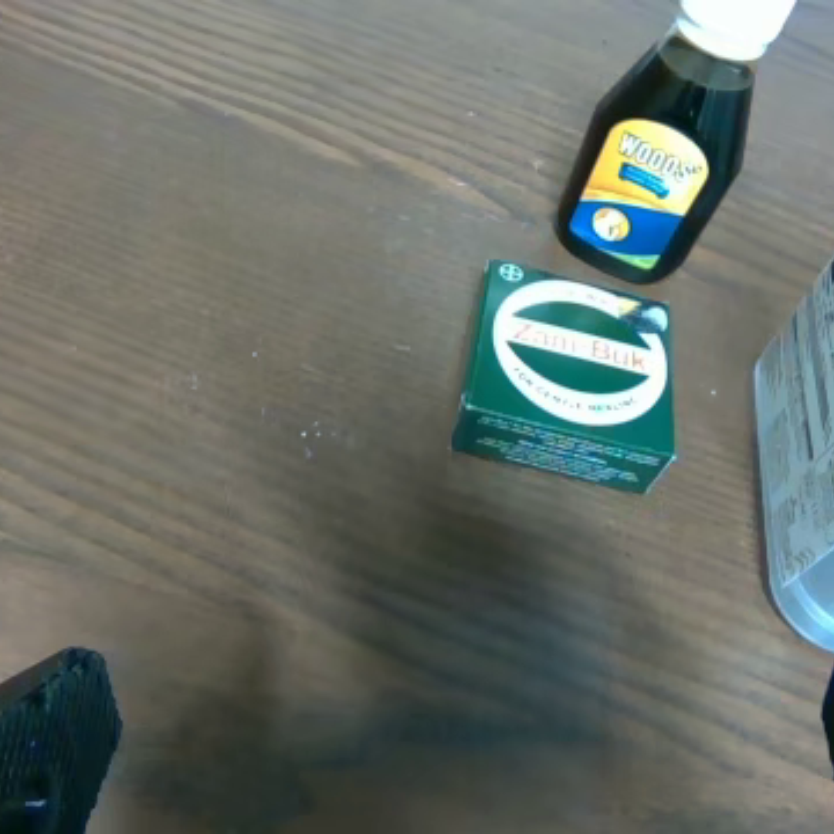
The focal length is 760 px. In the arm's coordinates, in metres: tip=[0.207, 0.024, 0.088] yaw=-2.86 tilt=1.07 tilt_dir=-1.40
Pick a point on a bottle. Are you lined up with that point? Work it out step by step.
Bottle: pixel (656, 170)
Spot straight below the gripper: (360, 800)
Gap right in the picture ~ 0.080 m
Gap up in the picture ~ 0.187 m
Picture right, in the arm's axes = (cos(yaw), sin(yaw)) = (cos(-2.86), sin(-2.86)) = (-0.961, -0.278)
Picture up, in the arm's axes = (-sin(yaw), cos(yaw)) = (0.278, -0.961)
Move = gap right * picture right + gap up * picture up = 0.080 * (-0.961, -0.278) + 0.187 * (0.278, -0.961) = (-0.025, -0.202) m
Goal = tip + move = (0.207, 0.024) + (-0.025, -0.202) = (0.182, -0.178) m
Length of the move = sqrt((-0.025)**2 + (-0.202)**2) = 0.204 m
Lined up (within 0.02 m)? 0.204 >= 0.02, so no
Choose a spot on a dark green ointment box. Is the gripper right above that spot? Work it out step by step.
Dark green ointment box: pixel (568, 385)
Spot straight below the gripper: (360, 800)
Gap right in the picture ~ 0.051 m
Gap up in the picture ~ 0.110 m
Picture right, in the arm's axes = (cos(yaw), sin(yaw)) = (cos(-2.86), sin(-2.86)) = (-0.961, -0.278)
Picture up, in the arm's axes = (-sin(yaw), cos(yaw)) = (0.278, -0.961)
Move = gap right * picture right + gap up * picture up = 0.051 * (-0.961, -0.278) + 0.110 * (0.278, -0.961) = (-0.018, -0.120) m
Goal = tip + move = (0.207, 0.024) + (-0.018, -0.120) = (0.189, -0.096) m
Length of the move = sqrt((-0.018)**2 + (-0.120)**2) = 0.121 m
Lined up (within 0.02 m)? 0.121 >= 0.02, so no
